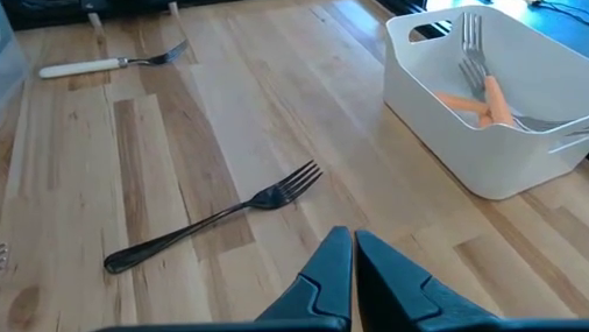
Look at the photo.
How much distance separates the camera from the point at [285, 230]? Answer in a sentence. I'd estimate 11.6 in.
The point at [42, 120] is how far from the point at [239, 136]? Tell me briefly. roughly 7.9 in
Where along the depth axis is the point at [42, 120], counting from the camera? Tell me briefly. 15.7 in.
